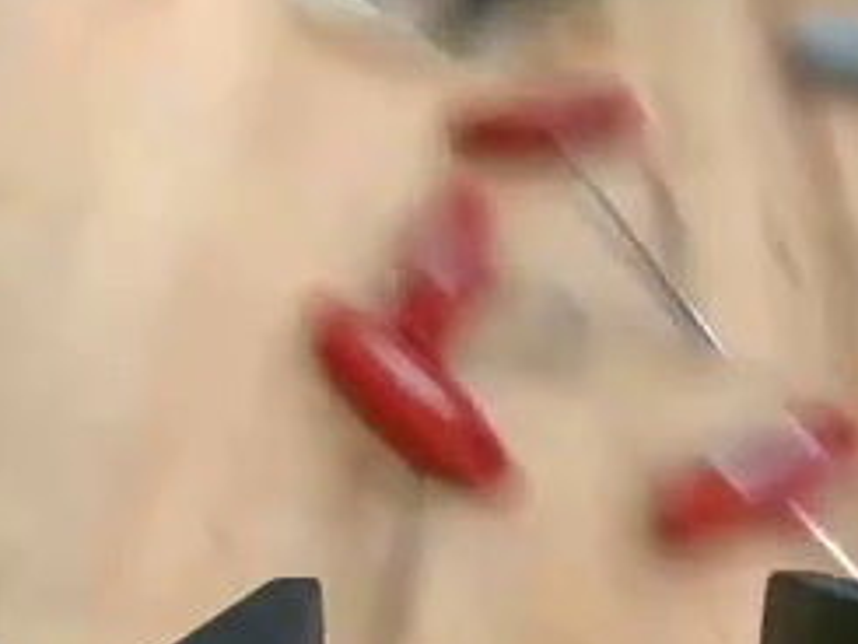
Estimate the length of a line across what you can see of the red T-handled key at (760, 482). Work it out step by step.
True size ≈ 2.6 cm
Edges: (740, 440), (779, 522)
Size in pixels = √((779 - 740)² + (522 - 440)²) = 91 px
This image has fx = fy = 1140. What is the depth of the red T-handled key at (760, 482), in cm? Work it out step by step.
Depth = focal length · true size / size in pixels = 1140 · 2.6 / 91 = 32.6 cm
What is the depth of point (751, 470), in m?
0.31
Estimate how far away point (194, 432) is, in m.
0.31
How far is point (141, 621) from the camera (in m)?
0.27
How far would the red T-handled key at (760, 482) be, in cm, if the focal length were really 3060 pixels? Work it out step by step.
Depth = focal length · true size / size in pixels = 3060 · 2.6 / 91 = 87.4 cm
